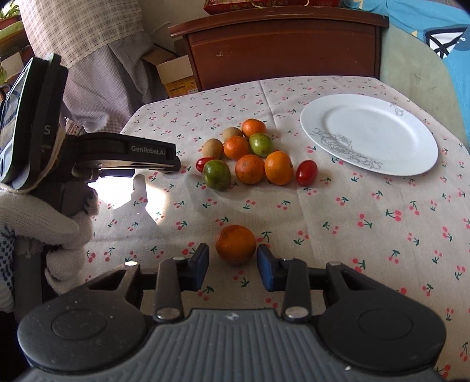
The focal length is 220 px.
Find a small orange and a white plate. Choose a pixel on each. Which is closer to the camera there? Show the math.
Small orange: at (278, 164), depth ≈ 20.1 cm
White plate: at (369, 133), depth ≈ 24.2 cm
Compare the depths: 20.1 < 24.2
Answer: small orange
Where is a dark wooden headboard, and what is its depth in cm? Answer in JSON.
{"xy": [235, 47], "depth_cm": 39.2}
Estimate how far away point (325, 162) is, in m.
0.226
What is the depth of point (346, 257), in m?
0.149
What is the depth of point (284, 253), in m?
0.165
